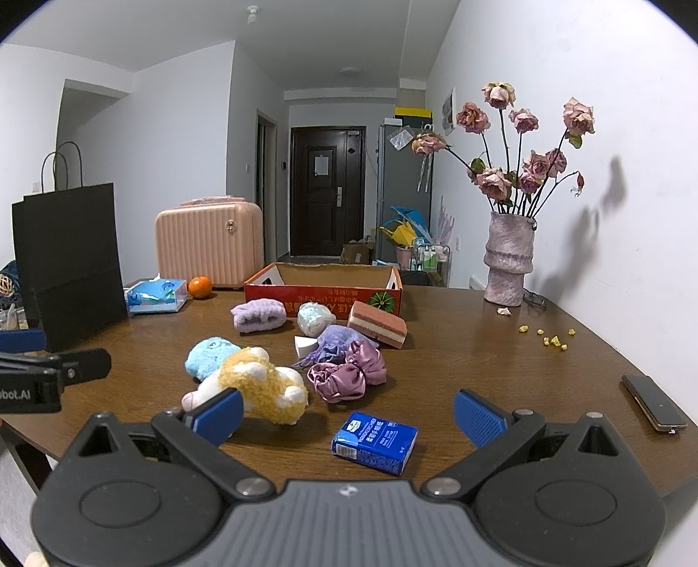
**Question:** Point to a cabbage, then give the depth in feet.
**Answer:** cabbage not visible

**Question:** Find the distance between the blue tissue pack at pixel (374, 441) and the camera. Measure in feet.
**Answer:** 1.0 feet

